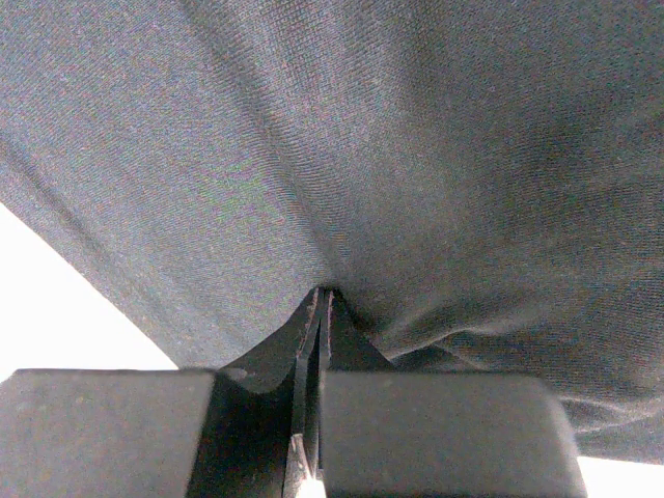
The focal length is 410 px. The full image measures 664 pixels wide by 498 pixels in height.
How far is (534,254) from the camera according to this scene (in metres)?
0.112

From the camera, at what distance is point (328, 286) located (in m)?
0.142

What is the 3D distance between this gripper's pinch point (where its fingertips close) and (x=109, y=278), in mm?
97

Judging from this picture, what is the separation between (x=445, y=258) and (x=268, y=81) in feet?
0.229

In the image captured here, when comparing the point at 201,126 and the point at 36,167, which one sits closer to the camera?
the point at 201,126

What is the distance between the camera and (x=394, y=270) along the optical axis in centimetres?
12.9

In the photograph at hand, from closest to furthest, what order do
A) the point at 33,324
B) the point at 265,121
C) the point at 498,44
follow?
the point at 498,44 → the point at 265,121 → the point at 33,324

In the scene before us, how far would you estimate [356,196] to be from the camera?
11.4cm

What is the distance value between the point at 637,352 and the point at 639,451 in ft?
0.200

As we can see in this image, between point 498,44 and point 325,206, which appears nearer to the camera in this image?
point 498,44

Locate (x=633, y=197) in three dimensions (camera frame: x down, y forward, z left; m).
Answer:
(-0.012, 0.096, -0.069)

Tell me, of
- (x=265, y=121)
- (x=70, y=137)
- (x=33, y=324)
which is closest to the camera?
(x=265, y=121)

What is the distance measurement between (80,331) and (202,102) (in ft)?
0.584

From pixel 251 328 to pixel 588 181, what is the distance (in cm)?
13.1

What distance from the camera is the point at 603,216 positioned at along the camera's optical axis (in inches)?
3.95

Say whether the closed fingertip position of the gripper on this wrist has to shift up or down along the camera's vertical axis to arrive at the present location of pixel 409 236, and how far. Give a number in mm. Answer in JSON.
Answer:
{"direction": "up", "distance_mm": 22}

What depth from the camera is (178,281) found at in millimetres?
162

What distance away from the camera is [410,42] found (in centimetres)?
8.6

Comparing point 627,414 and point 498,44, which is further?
point 627,414

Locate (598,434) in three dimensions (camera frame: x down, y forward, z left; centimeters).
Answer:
(7.0, 15.0, -9.6)

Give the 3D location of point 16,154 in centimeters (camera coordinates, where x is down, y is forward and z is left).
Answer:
(-3.2, 13.9, 11.2)

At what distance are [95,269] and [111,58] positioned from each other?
0.097 metres

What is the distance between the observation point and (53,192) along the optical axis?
0.147 meters

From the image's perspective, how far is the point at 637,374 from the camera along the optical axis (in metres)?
0.119

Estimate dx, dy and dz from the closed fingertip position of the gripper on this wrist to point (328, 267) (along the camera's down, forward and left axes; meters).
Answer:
(-0.012, -0.014, -0.002)

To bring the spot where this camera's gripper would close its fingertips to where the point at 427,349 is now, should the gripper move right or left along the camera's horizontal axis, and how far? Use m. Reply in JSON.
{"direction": "right", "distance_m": 0.038}

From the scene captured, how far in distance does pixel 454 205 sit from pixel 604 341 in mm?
62
